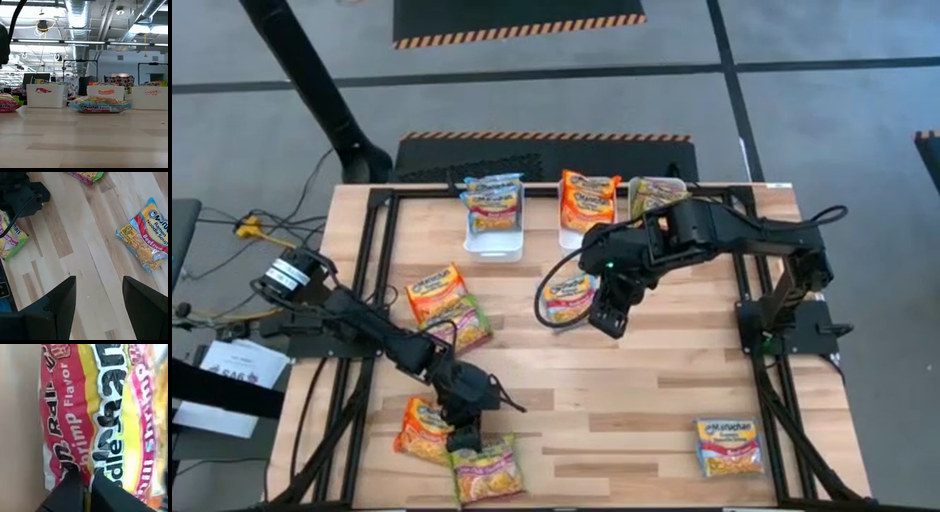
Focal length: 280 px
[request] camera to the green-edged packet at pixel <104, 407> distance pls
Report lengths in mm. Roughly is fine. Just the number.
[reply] 91
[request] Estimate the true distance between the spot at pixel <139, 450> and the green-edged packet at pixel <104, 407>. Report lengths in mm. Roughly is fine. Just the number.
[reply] 27
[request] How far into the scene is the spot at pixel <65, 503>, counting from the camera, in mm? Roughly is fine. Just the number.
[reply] 76
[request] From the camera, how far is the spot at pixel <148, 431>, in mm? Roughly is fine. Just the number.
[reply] 111
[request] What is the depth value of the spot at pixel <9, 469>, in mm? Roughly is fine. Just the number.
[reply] 114
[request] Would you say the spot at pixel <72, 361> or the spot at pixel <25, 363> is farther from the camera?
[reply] spot at pixel <25, 363>
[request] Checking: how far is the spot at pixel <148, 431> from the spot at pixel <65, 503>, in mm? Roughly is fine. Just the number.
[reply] 50
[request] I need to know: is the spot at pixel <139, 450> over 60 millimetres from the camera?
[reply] Yes.
